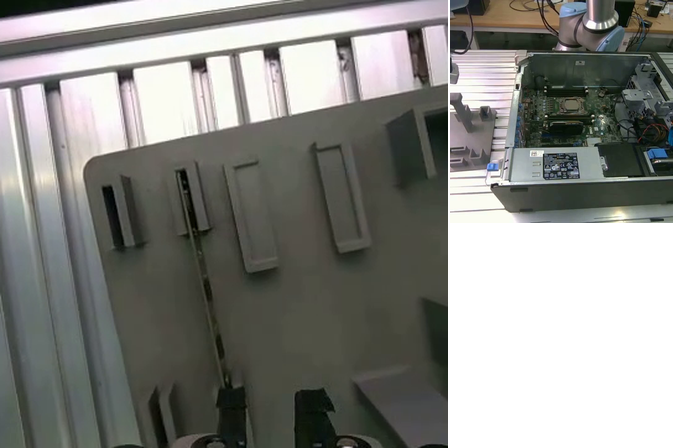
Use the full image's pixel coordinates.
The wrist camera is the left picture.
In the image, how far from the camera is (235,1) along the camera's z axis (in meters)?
0.26

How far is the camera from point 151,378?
0.26 metres

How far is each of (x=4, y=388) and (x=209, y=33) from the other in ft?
0.73

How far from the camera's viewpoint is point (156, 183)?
256mm

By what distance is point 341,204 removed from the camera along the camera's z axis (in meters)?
0.25

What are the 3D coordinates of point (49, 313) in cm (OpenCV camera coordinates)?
(-9.4, 4.8, 26.8)

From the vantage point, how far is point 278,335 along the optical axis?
0.26 metres

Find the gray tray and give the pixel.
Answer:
(366, 328)

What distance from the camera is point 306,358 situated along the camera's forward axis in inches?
10.08

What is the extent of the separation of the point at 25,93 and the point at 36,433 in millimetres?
184

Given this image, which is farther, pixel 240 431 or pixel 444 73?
pixel 444 73

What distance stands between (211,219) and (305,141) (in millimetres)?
64

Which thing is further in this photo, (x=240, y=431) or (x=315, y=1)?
(x=315, y=1)

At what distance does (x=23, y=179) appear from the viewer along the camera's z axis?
0.876 feet

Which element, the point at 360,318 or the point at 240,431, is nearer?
the point at 240,431

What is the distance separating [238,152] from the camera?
25.4cm

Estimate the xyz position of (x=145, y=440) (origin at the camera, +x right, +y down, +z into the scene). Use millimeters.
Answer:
(-40, 110, 249)

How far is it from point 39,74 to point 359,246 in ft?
0.63

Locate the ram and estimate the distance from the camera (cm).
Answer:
(203, 278), 25.5 cm
